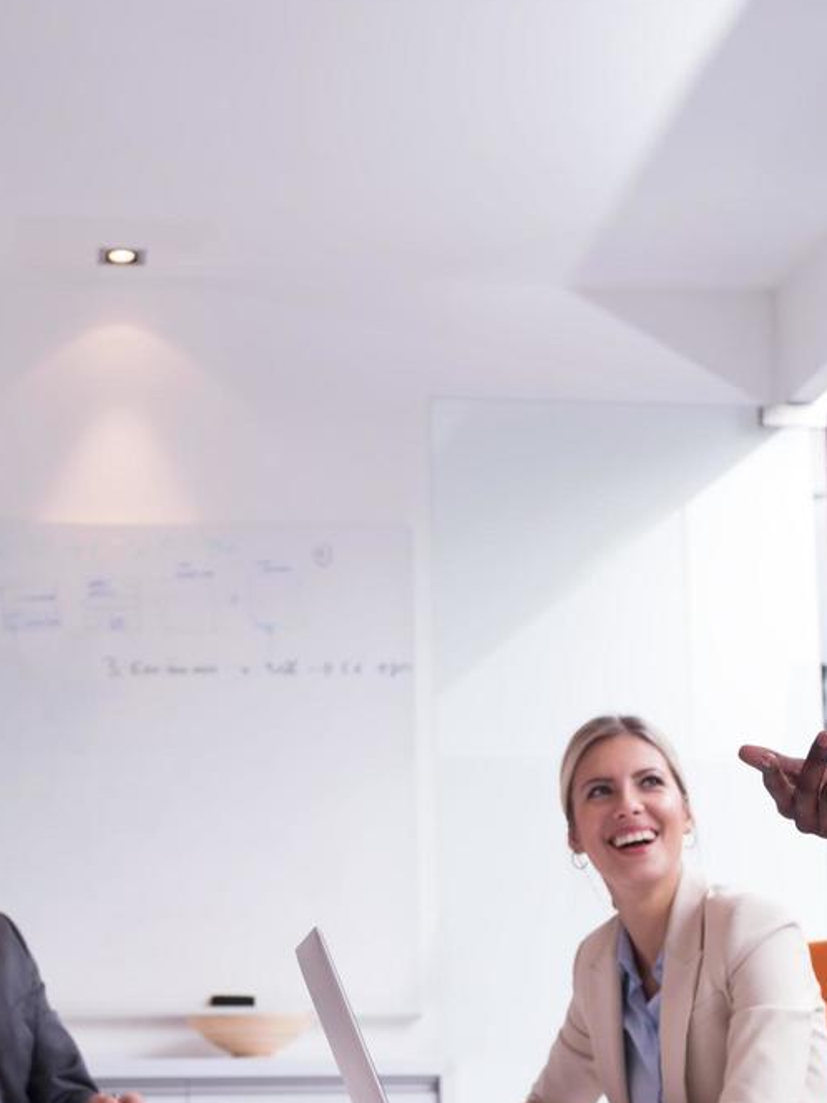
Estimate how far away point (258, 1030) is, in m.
4.73
